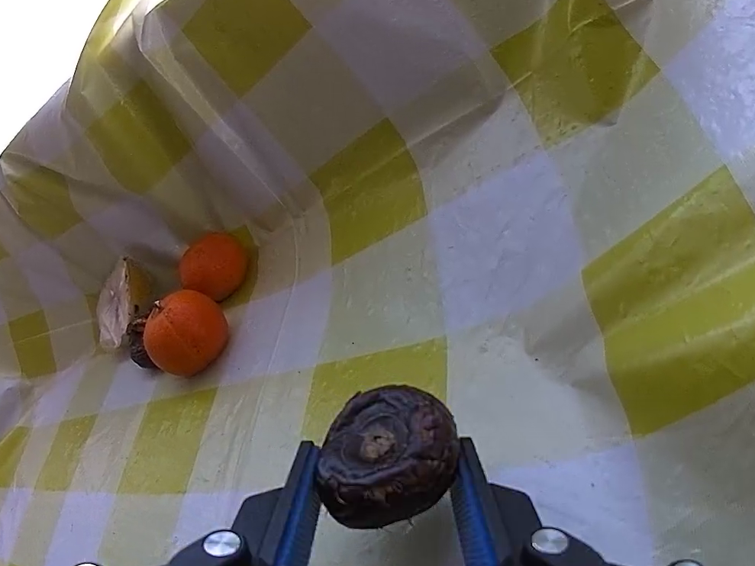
Operator: Would a 0.7 inches slot accommodate the small dark fruit seen at x=388, y=458 widthwise?
A) No
B) Yes
Robot: A
Operator: In this picture, how far from the camera is the yellow-checked cloth?
A) 1 inch
B) 11 inches
C) 3 inches
D) 5 inches
Robot: D
Operator: I want to know how far the small dark fruit seen at x=388, y=458 is from the camera.
A) 20 inches
B) 4 inches
C) 43 inches
D) 9 inches
Robot: B
Operator: distance the yellow-checked cloth seen at x=621, y=149 and the small dark fruit seen at x=388, y=458
A) 5 inches
B) 7 inches
Robot: A
